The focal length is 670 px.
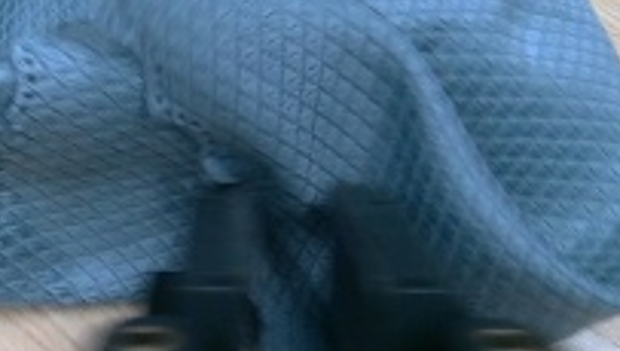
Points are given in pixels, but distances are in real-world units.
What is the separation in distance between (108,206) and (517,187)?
5.6 centimetres

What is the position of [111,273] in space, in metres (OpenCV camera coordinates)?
(-0.029, 0.014, 0.092)

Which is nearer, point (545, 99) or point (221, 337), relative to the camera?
point (221, 337)

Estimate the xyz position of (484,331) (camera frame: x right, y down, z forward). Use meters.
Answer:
(0.018, 0.016, 0.070)

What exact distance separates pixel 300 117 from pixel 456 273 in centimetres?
2.8

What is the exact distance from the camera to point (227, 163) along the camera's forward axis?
0.091 m

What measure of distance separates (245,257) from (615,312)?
0.161 ft

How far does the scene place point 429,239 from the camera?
3.49 inches

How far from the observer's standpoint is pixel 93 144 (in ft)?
0.269

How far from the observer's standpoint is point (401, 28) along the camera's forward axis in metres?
0.094

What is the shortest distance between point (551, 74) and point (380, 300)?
1.80 inches

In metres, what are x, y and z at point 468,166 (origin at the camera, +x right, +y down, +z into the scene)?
(0.020, -0.001, 0.088)

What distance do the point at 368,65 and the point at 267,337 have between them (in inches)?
1.52

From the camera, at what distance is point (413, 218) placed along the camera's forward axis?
0.293 feet

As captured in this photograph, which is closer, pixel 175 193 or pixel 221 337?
pixel 221 337

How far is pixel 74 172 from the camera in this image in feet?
0.276

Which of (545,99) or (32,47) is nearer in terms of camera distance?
(32,47)

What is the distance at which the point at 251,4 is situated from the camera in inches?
3.30

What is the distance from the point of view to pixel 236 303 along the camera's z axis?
2.79 inches

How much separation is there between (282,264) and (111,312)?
1.02 inches

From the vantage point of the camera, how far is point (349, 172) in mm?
92
